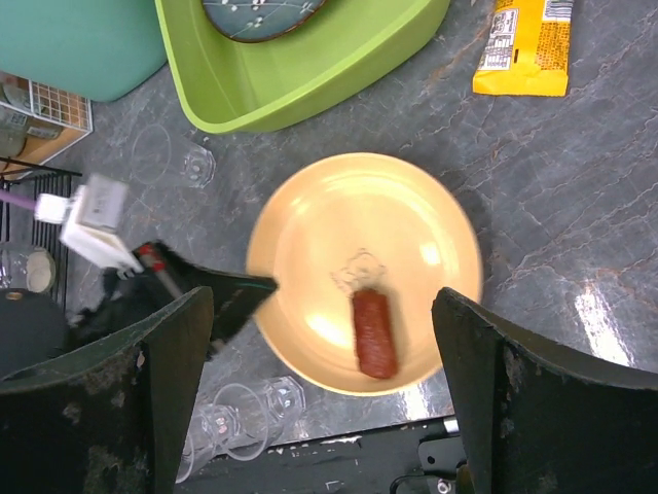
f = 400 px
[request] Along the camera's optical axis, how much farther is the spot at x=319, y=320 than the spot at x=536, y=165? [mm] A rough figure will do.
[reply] 65 millimetres
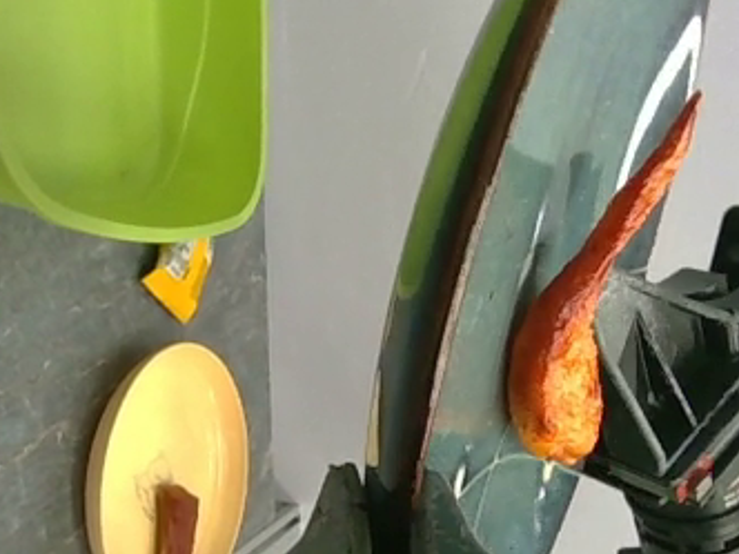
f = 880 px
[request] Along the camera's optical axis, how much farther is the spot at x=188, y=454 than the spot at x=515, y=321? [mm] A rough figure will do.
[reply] 469 millimetres
